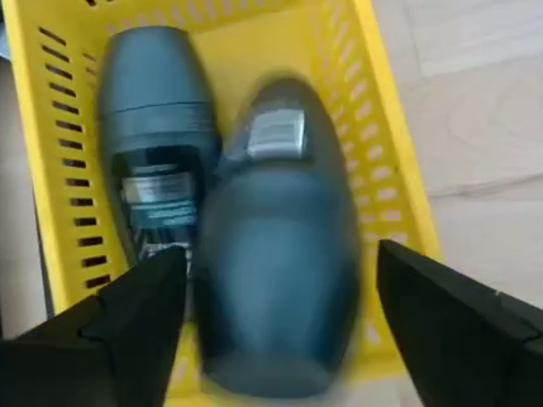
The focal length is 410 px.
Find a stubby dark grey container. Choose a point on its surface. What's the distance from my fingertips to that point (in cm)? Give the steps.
Where the fingertips would meet: at (279, 255), depth: about 11.0 cm
Stubby dark grey container: at (160, 142), depth: about 14.3 cm
Ahead = object depth - fingertip depth = 14.3 - 11.0 = 3.3 cm
Right of the fingertips: about -3.8 cm
Down from the fingertips: about -3.4 cm
Total distance = sqrt(ahead^2 + right^2 + down^2) = sqrt(3.3^2 + (-3.8)^2 + (-3.4)^2) = 6.1 cm
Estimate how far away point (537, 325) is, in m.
0.063
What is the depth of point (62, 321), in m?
0.064
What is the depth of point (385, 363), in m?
0.124
